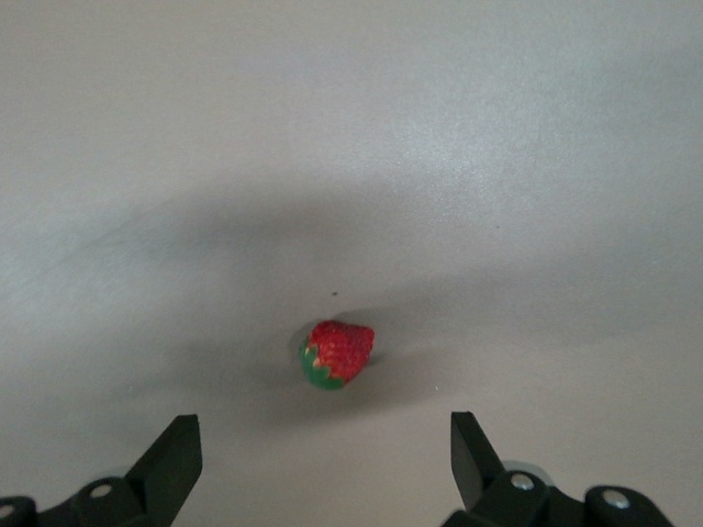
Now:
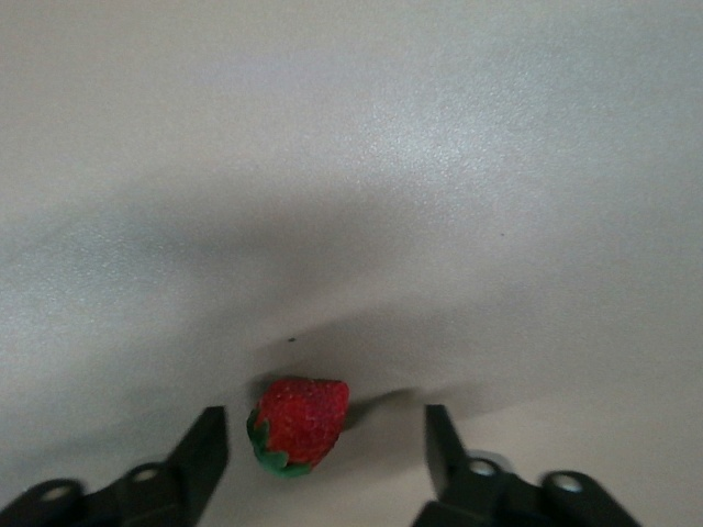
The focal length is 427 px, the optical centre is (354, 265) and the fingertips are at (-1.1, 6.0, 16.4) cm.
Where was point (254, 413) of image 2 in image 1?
[306, 341]
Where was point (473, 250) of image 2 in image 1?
[475, 237]
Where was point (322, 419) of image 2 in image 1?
[355, 350]
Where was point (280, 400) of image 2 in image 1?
[325, 333]
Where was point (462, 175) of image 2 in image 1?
[471, 180]
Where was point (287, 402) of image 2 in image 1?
[330, 335]
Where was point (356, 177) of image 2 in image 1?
[391, 176]
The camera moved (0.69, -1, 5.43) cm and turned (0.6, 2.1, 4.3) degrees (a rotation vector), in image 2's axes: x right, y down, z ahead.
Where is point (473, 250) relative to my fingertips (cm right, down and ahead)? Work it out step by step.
Same point in image 1: (475, 237)
Lens distortion: small
Corrected for the turn = (475, 237) rotated by (-0.6, -2.1, -4.3) degrees = (456, 233)
Disparity in x = 456 - 473 = -17 px
Pixels from centre = 456 - 354 = 102 px
Depth = (focal length · move right - pixels from centre · move ahead) / disparity = (427 · 0.69 - 102 · 5.43) / (-17) = (294.63 - 553.86) / (-17) = -259.23 / (-17) = 15.2 cm
Right of the camera = (x - centre x) · depth / focal length = (473 - 354) · 15.2 / 427 = 4.2 cm
Down from the camera = (y - centre y) · depth / focal length = (250 - 265) · 15.2 / 427 = -0.5 cm
From the fingertips = (right, down, depth) - fingertips = (4.2, -0.5, 15.2) - (-1.1, 6.0, 16.4) = (5.3, -6.5, -1.2) cm
If I closed now, would that point be between the fingertips? no
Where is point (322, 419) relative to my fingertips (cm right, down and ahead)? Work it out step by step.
Same point in image 1: (355, 350)
Lens distortion: small
Corrected for the turn = (355, 350) rotated by (-0.6, -2.1, -4.3) degrees = (346, 355)
Disparity in y = 355 - 419 = -64 px
Pixels from centre = 355 - 265 = 90 px
Depth = (focal length · move down - pixels from centre · move ahead) / disparity = (427 · (-1) - 90 · 5.43) / (-64) = (-427 - 488.7) / (-64) = -915.7 / (-64) = 14.3 cm
Right of the camera = (x - centre x) · depth / focal length = (322 - 354) · 14.3 / 427 = -1.1 cm
Down from the camera = (y - centre y) · depth / focal length = (419 - 265) · 14.3 / 427 = 5.2 cm
From the fingertips = (right, down, depth) - fingertips = (-1.1, 5.2, 14.3) - (-1.1, 6.0, 16.4) = (0.0, -0.8, -2.1) cm
If I closed now, would that point be between the fingertips? yes
